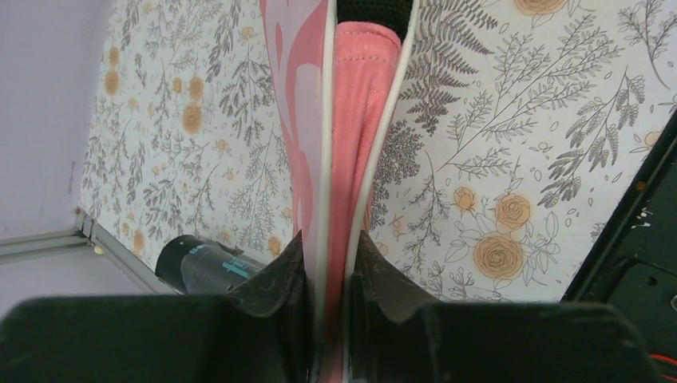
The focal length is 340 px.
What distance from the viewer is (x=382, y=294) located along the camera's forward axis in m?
0.082

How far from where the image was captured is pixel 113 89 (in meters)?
0.543

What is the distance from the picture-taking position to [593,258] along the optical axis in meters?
0.259

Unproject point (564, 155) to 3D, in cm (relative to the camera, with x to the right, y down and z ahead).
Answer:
(17.3, -3.1, 26.3)

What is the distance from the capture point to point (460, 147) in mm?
299

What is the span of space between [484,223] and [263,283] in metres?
0.251

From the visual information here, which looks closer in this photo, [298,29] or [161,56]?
[298,29]

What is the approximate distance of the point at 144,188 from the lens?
1.707 feet

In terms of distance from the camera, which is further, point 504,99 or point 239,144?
point 239,144

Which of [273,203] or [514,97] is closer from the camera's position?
[514,97]

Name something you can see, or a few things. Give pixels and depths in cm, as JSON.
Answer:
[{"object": "pink racket bag", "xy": [359, 120], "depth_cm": 9.3}, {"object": "floral cloth", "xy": [511, 120], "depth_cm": 27.9}, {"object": "black tube", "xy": [203, 263], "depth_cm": 38.6}]

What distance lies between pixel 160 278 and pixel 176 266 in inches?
1.31

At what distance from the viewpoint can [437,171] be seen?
31.1 centimetres

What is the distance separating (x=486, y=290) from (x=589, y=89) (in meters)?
0.177

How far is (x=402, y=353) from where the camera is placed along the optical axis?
5.1 centimetres

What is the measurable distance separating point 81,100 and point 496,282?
0.682 metres

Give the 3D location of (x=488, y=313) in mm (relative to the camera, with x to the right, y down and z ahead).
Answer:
(15, 12, 34)

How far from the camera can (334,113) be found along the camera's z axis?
0.091 metres
